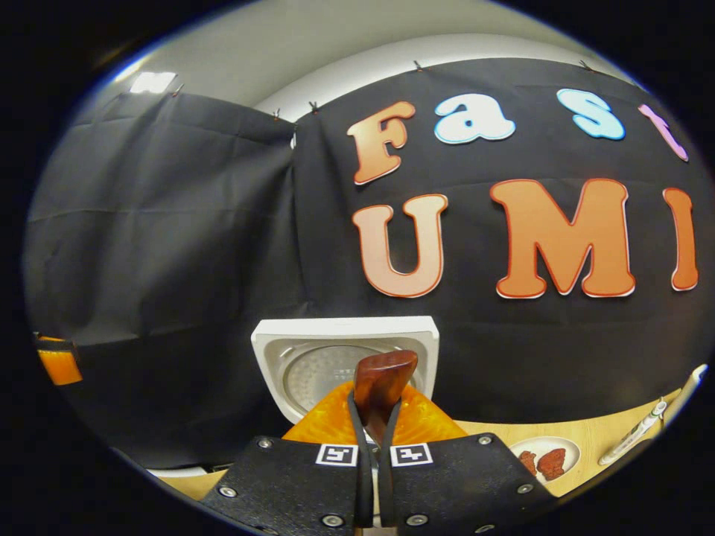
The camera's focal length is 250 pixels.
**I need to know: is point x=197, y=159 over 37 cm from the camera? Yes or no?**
Yes.

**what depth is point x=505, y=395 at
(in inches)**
Approx. 18.1 in.

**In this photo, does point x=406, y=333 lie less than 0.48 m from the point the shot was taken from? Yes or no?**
Yes.

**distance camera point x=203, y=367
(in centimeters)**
Approx. 56.6 cm.

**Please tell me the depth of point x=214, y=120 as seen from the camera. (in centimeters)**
Approx. 65.5 cm.

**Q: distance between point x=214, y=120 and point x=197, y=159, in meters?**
Approx. 0.250 m.

